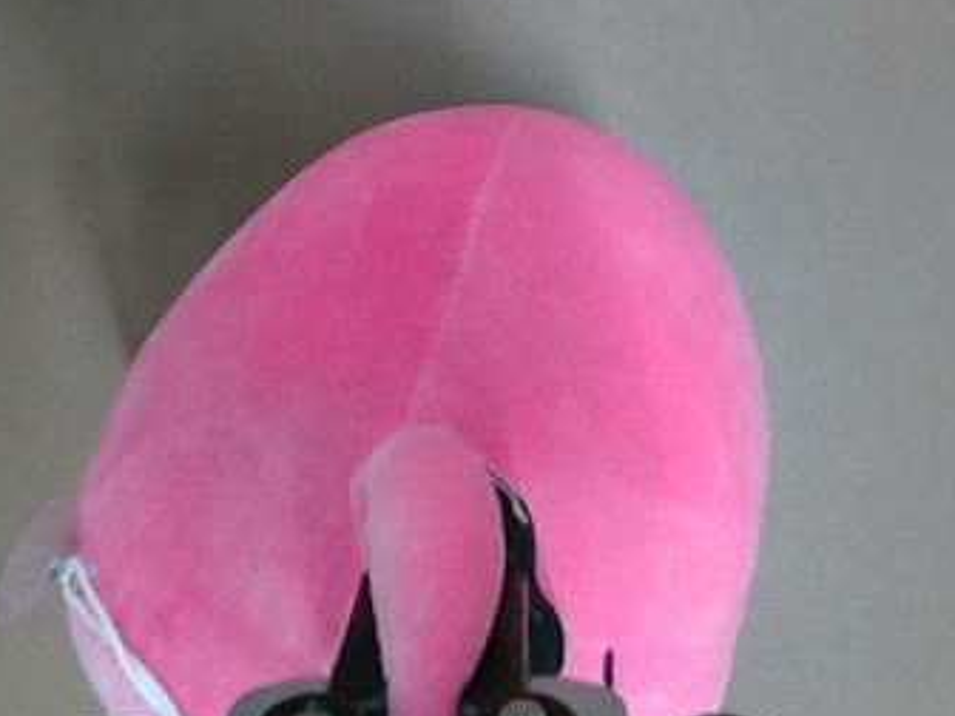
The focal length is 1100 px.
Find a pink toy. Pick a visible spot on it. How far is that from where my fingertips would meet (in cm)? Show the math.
Where the fingertips would meet: pixel (442, 632), depth ≈ 16.4 cm
Pink toy: pixel (473, 296), depth ≈ 20.1 cm
Forward = object depth − fingertip depth = 20.1 − 16.4 = 3.7 cm
Right of the fingertips ≈ 0.3 cm
Down from the fingertips ≈ -4.8 cm
Straight-line distance = √(forward² + right² + down²) = √(3.7² + 0.3² + (-4.8)²) = 6.1 cm
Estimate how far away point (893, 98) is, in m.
0.363
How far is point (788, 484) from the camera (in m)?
0.369
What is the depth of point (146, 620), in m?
0.179
